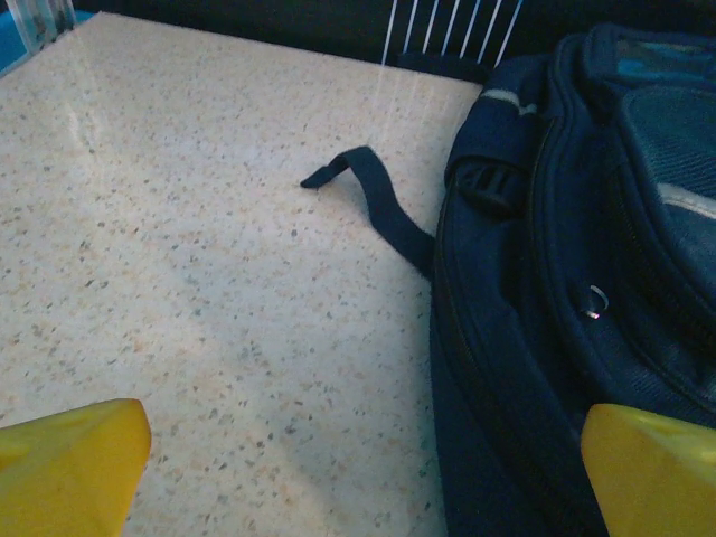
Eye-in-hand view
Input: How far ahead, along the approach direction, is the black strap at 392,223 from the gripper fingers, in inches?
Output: Roughly 6.7 inches.
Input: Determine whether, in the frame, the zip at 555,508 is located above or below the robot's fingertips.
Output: Below.
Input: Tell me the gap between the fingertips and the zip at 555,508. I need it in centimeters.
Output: Roughly 7.2 centimeters.
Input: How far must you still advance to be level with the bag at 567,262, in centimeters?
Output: Roughly 6.2 centimeters.
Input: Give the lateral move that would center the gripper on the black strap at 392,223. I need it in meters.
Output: 0.015 meters to the right.
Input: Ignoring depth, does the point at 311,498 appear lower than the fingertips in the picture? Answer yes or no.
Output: Yes.
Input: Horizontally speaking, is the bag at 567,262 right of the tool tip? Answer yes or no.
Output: Yes.
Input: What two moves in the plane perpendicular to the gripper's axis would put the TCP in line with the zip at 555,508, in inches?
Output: 2.2 inches to the right, 1.8 inches down.
